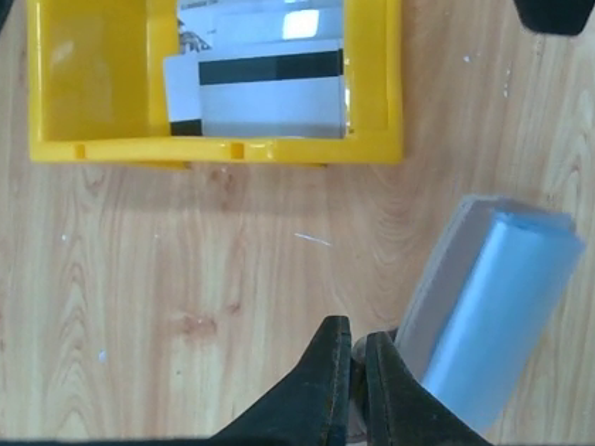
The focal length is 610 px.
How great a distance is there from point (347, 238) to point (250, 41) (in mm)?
118

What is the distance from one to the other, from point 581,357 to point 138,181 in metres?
0.275

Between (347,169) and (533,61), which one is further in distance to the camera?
(347,169)

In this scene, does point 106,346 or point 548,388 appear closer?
point 548,388

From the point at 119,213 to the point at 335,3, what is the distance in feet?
0.614

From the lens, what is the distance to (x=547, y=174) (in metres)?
0.278

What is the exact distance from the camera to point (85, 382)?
420mm

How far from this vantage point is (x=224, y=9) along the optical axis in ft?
1.150

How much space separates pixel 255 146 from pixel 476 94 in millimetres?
113

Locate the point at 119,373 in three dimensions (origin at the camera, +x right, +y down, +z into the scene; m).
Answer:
(-0.114, 0.098, 0.406)

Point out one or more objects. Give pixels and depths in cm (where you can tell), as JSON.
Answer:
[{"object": "card holder", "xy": [492, 295]}, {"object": "yellow tray", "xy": [58, 60], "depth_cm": 32.9}]

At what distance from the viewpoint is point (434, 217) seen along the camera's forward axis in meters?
0.305

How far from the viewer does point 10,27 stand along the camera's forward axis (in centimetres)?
44.1

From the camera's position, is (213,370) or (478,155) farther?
(213,370)

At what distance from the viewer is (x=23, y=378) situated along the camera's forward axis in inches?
17.64

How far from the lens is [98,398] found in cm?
41.5

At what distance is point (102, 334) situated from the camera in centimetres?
41.2

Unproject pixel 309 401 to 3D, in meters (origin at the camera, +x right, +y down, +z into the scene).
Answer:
(0.002, 0.028, 0.094)
